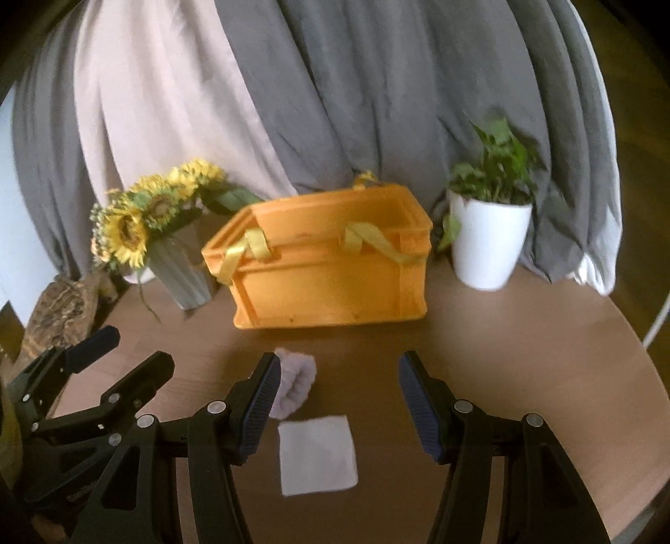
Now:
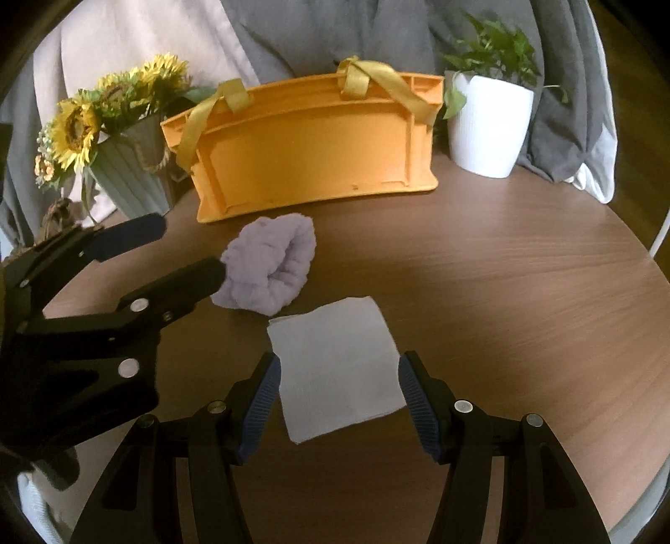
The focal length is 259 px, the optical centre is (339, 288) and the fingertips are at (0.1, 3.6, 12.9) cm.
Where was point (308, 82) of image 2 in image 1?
[316, 242]
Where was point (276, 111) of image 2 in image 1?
[291, 261]
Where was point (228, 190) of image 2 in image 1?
[258, 308]
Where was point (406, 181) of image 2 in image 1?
[397, 313]
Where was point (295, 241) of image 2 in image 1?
[301, 372]
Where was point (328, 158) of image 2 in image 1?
[334, 295]
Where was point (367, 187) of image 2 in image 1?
[366, 317]
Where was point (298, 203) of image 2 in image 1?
[312, 325]
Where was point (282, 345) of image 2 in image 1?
[287, 438]
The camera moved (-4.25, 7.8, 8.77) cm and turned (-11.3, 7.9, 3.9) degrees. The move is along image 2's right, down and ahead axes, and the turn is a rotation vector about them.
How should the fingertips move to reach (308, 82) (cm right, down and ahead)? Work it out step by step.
In image 1: (316, 242)
Lens distortion: too large to triangulate
Depth ≈ 17.3 cm
Right of the camera ≈ -2.7 cm
Down from the camera ≈ -18.1 cm
From the fingertips = (right, down, depth) − fingertips = (-2.7, -18.1, 17.3) − (0.1, 3.6, 12.9) = (-2.8, -21.7, 4.4) cm
Between the fingers? no
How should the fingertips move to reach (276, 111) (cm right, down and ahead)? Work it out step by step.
In image 1: (291, 261)
Lens distortion: too large to triangulate
Depth ≈ 19.1 cm
Right of the camera ≈ -5.8 cm
Down from the camera ≈ -16.2 cm
From the fingertips = (right, down, depth) − fingertips = (-5.8, -16.2, 19.1) − (0.1, 3.6, 12.9) = (-5.9, -19.8, 6.2) cm
Between the fingers? no
